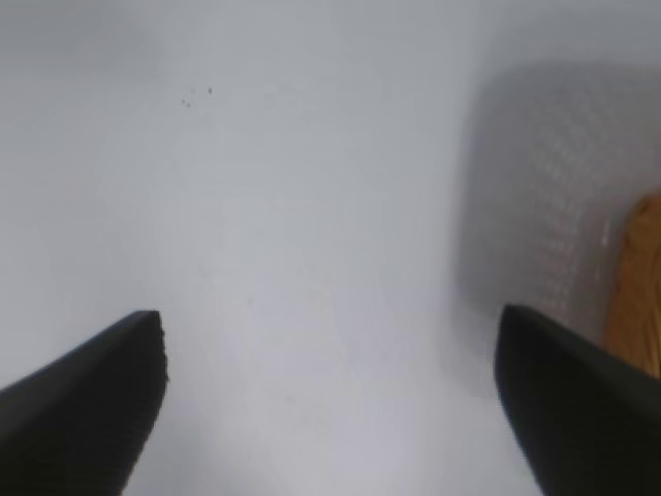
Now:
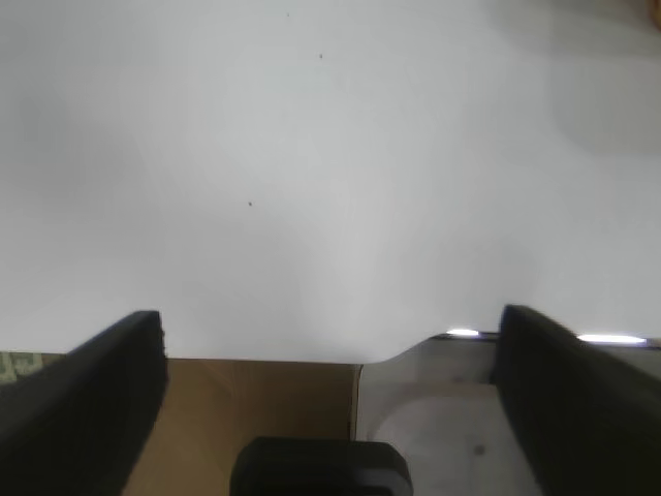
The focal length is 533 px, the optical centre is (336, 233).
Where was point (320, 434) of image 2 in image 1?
out of view
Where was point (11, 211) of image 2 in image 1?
out of view
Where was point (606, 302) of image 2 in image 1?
out of view
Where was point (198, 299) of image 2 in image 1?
out of view
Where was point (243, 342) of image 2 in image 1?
out of view
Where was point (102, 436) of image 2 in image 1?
on the gripper
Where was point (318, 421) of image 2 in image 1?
out of view
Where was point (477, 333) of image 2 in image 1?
out of view
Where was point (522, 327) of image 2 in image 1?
on the gripper
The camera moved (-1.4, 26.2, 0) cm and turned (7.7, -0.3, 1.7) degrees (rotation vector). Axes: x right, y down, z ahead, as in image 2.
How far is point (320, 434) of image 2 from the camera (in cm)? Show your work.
Same point in image 1: out of view, so can't triangulate
Depth ≈ 33.8 cm
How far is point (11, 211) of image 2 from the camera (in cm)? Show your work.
Same point in image 1: out of view, so can't triangulate
Depth ≈ 31.6 cm
